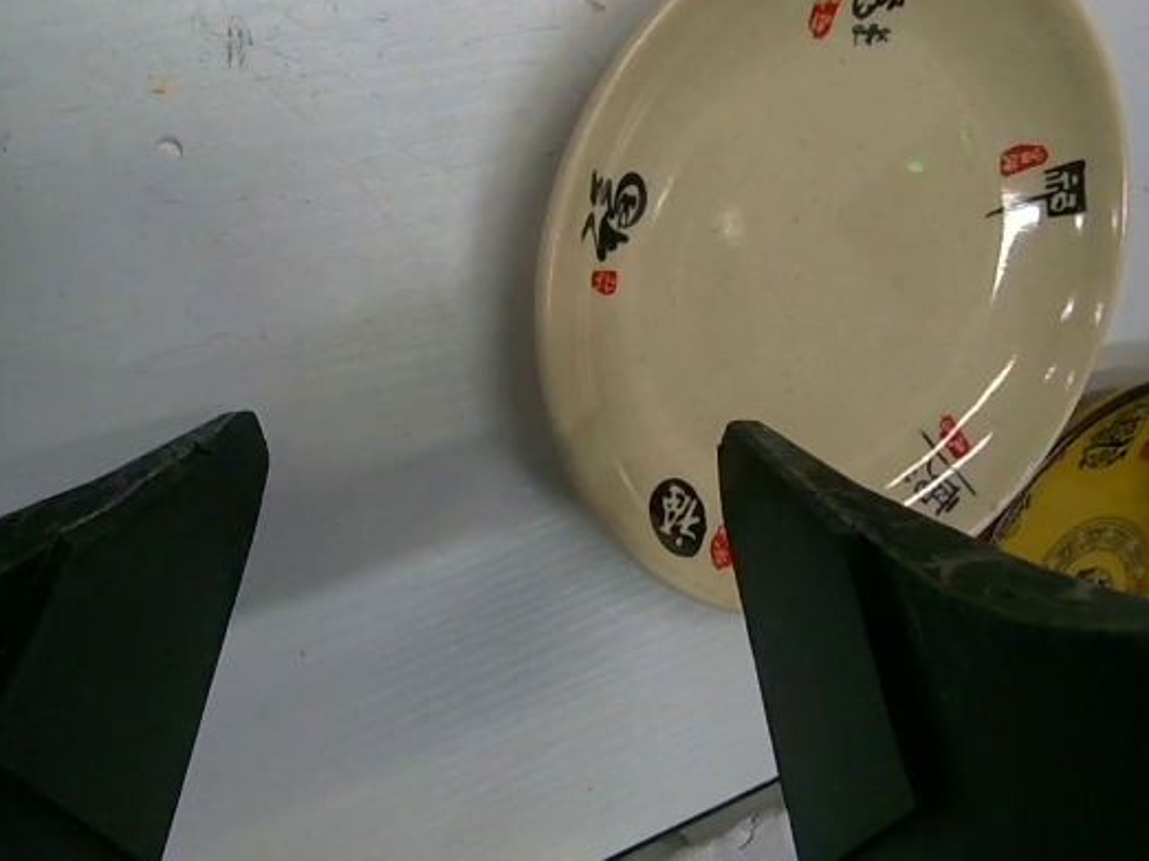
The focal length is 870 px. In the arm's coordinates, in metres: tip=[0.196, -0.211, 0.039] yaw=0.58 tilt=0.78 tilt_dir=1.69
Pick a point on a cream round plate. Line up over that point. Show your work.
Cream round plate: pixel (839, 201)
Going straight down, the gripper lands at: (446, 404)
Error right in the picture ≈ 0.091 m
Error up in the picture ≈ 0.038 m
Picture right, in the arm's axes = (cos(yaw), sin(yaw)) = (cos(0.58), sin(0.58)) = (0.836, 0.548)
Picture up, in the arm's axes = (-sin(yaw), cos(yaw)) = (-0.548, 0.836)
Move = error right × picture right + error up × picture up = 0.091 × (0.836, 0.548) + 0.038 × (-0.548, 0.836) = (0.055, 0.082) m
New position = tip + move = (0.196, -0.211) + (0.055, 0.082) = (0.251, -0.129) m
Length of the move = √(0.055² + 0.082²) = 0.099 m
Lined up before moving (within 0.02 m)? 0.099 ≥ 0.02, so no
